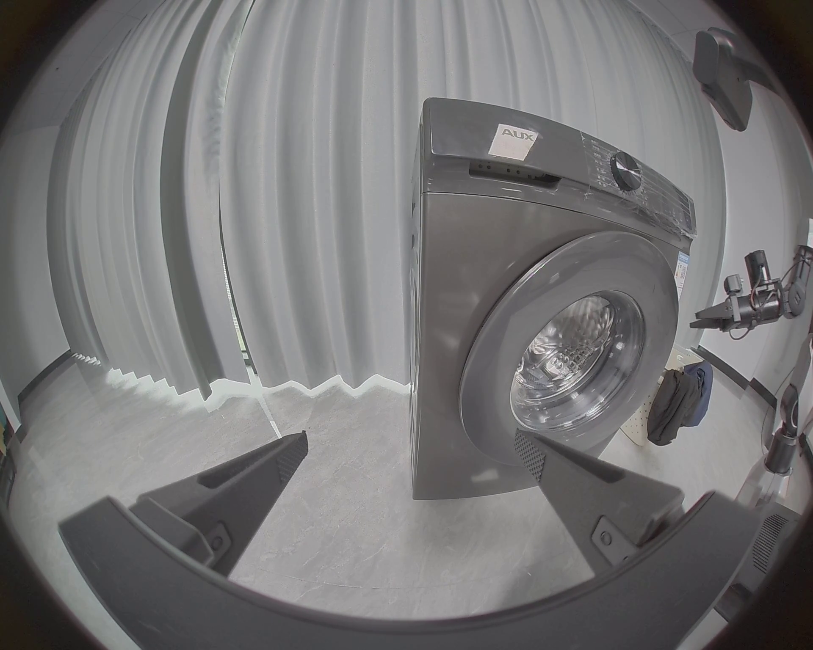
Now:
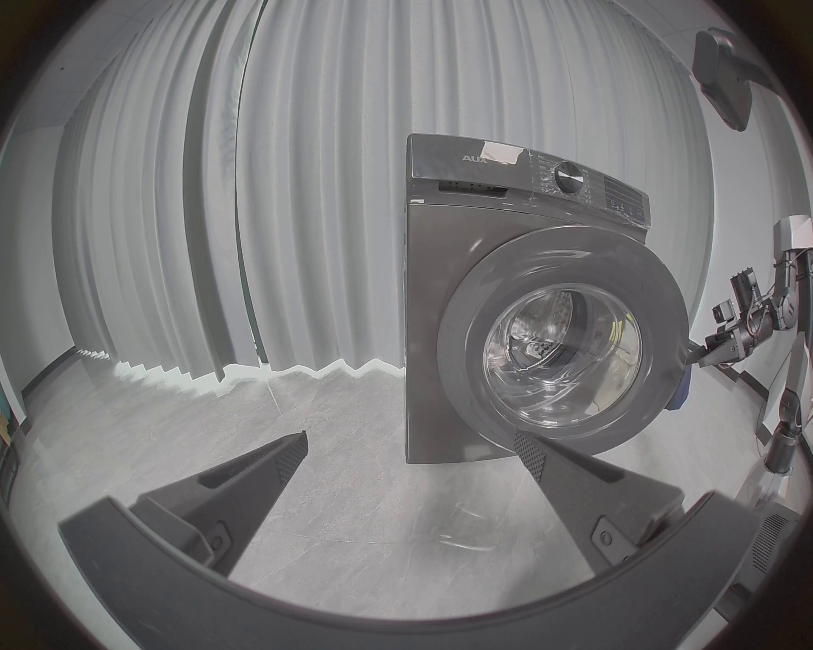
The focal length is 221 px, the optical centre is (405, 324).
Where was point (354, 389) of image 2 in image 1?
[353, 408]
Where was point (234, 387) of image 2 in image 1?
[223, 403]
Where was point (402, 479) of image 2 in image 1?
[408, 516]
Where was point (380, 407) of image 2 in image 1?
[382, 430]
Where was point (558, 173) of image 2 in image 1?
[615, 164]
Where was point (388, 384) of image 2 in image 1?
[391, 402]
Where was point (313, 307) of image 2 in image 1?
[306, 317]
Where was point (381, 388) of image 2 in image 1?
[383, 407]
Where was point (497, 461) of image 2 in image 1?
[513, 494]
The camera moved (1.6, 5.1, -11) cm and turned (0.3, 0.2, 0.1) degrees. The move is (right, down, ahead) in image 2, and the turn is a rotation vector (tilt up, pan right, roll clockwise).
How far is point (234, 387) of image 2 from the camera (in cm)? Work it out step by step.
Same point in image 1: (223, 403)
Lens distortion: too large to triangulate
Depth ~ 92.2 cm
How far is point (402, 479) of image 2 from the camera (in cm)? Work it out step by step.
Same point in image 1: (408, 516)
Lens distortion: too large to triangulate
Depth ~ 58.7 cm
